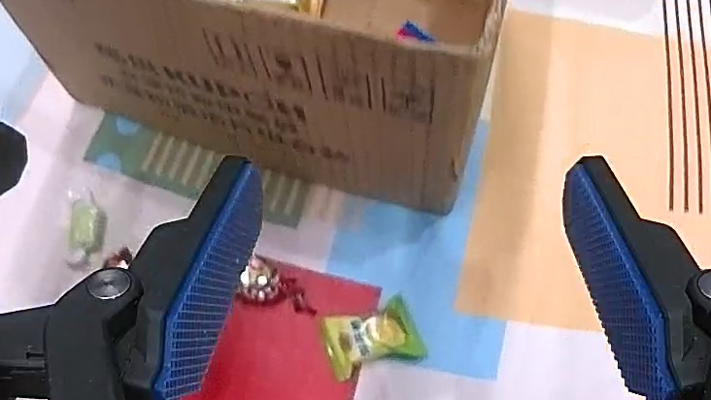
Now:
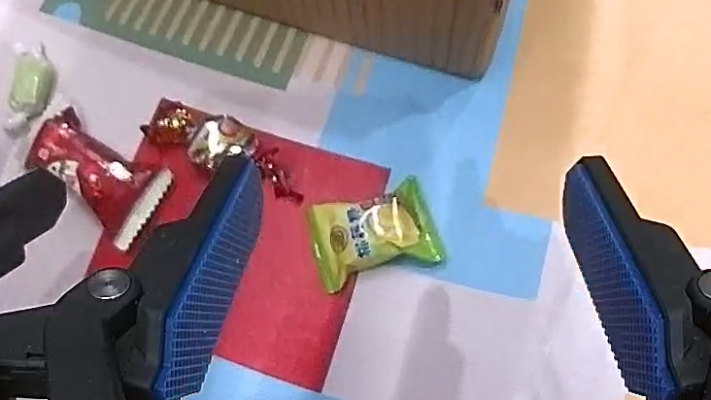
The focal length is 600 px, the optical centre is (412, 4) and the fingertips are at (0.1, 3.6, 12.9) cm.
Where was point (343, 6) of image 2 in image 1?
[339, 170]
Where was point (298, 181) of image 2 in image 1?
[312, 299]
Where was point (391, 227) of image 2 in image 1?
[384, 333]
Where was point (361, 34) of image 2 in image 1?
[354, 187]
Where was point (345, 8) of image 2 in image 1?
[340, 172]
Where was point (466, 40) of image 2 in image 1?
[435, 190]
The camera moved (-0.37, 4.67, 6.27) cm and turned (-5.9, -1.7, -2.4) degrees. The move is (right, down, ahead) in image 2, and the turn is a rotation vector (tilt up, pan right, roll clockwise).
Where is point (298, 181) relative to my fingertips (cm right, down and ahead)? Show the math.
Same point in image 1: (312, 299)
Lens distortion: too large to triangulate
Depth ≈ 20.8 cm
Right of the camera ≈ -4.1 cm
Down from the camera ≈ 6.4 cm
From the fingertips = (right, down, depth) − fingertips = (-4.1, 6.4, 20.8) − (0.1, 3.6, 12.9) = (-4.2, 2.8, 7.9) cm
Is that point where the fingertips would close? no
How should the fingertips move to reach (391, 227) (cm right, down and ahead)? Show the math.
Same point in image 1: (384, 333)
Lens distortion: too large to triangulate
Depth ≈ 18.7 cm
Right of the camera ≈ -0.7 cm
Down from the camera ≈ 7.3 cm
From the fingertips = (right, down, depth) − fingertips = (-0.7, 7.3, 18.7) − (0.1, 3.6, 12.9) = (-0.8, 3.7, 5.8) cm
Is that point where the fingertips would close? no
